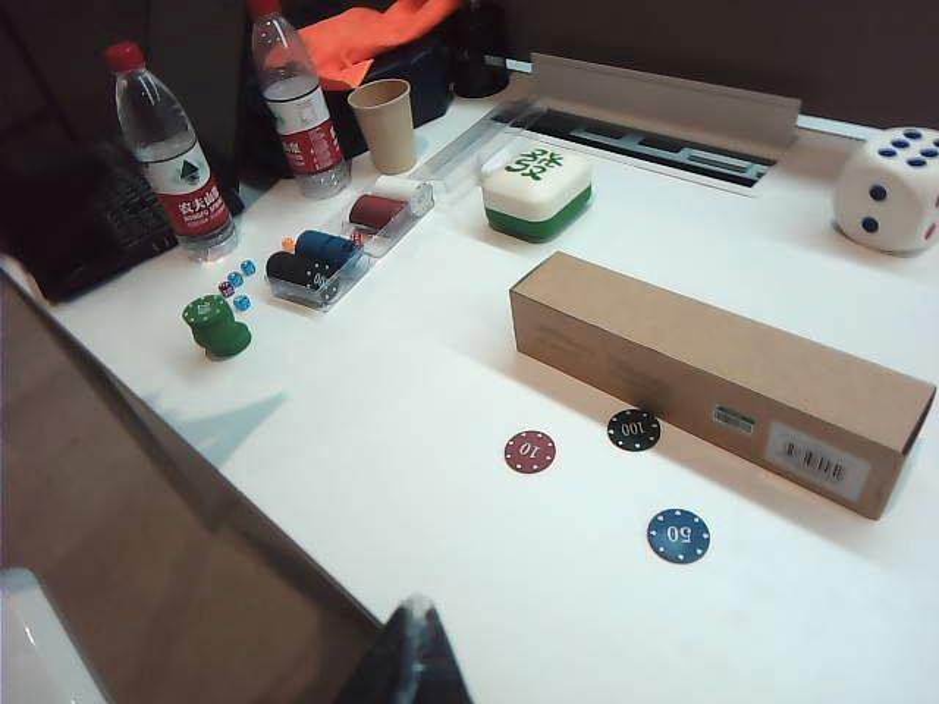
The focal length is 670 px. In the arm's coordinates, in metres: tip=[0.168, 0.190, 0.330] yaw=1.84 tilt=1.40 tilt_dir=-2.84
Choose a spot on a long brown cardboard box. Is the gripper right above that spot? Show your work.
Long brown cardboard box: at (715, 373)
Where the gripper would land: below the image
Offset right in the image ~ 0.124 m
Offset up in the image ~ 0.278 m
Image right, in the arm's axes = (cos(yaw), sin(yaw)) = (cos(1.84), sin(1.84)) = (-0.266, 0.964)
Image up, in the arm's axes = (-sin(yaw), cos(yaw)) = (-0.964, -0.266)
Move = offset right * image right + offset up * image up = 0.124 * (-0.266, 0.964) + 0.278 * (-0.964, -0.266) = (-0.301, 0.046) m
New position = tip + move = (0.168, 0.190) + (-0.301, 0.046) = (-0.133, 0.236) m
Distance to move = sqrt((-0.301)**2 + 0.046**2) = 0.304 m
Lined up (within 0.02 m)? 0.304 >= 0.02, so no
